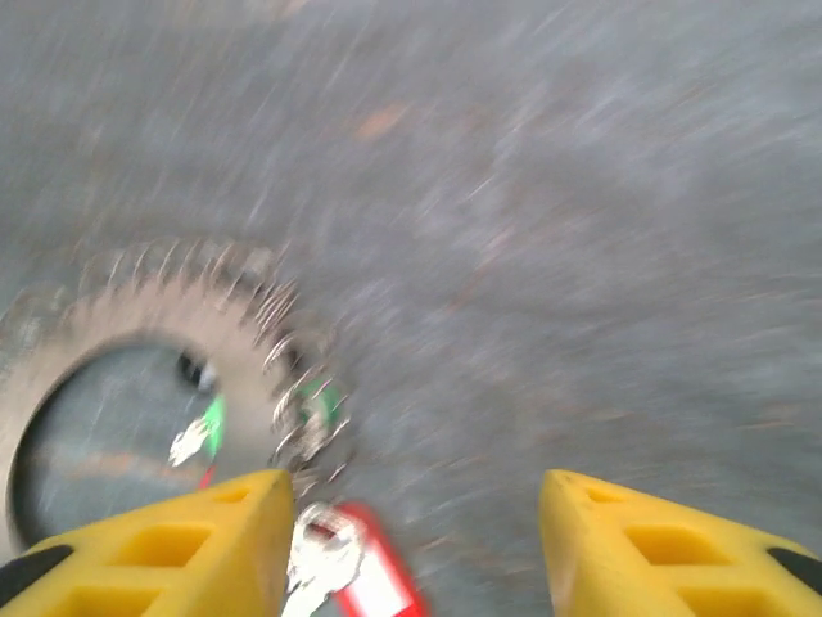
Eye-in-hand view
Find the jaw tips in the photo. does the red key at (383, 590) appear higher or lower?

Lower.

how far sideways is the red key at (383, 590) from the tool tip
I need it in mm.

10 mm to the left.

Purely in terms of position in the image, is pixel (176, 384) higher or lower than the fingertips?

Higher.

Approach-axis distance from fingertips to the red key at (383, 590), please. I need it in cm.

3.1 cm.

